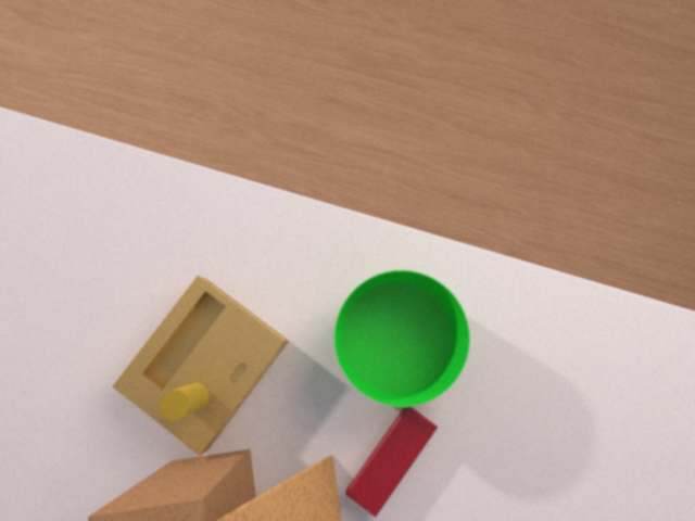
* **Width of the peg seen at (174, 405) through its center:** 0.02 meters
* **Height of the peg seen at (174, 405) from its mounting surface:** 0.06 meters
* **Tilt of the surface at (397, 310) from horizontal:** 0°
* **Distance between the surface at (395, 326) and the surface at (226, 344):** 0.15 meters
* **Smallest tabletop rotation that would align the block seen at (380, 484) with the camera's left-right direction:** 54°
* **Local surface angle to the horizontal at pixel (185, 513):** 0°
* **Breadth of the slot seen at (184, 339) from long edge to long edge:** 0.02 meters
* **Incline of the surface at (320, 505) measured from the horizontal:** 67°
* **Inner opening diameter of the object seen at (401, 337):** 0.10 meters
